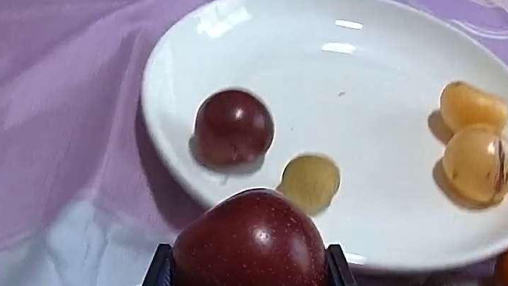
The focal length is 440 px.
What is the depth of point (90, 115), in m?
0.265
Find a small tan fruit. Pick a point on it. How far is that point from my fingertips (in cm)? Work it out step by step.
Where the fingertips would meet: pixel (249, 259), depth ~ 13.1 cm
Small tan fruit: pixel (308, 183), depth ~ 20.6 cm
Ahead = object depth - fingertip depth = 20.6 - 13.1 = 7.5 cm
Right of the fingertips ~ 2.7 cm
Down from the fingertips ~ -1.6 cm
Total distance = sqrt(ahead**2 + right**2 + down**2) = sqrt(7.5**2 + 2.7**2 + (-1.6)**2) = 8.1 cm
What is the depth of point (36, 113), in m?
0.266
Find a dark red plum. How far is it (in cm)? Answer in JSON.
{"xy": [250, 266], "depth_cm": 9.5}
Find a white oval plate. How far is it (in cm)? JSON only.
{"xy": [362, 30], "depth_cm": 34.0}
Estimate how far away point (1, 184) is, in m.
0.222
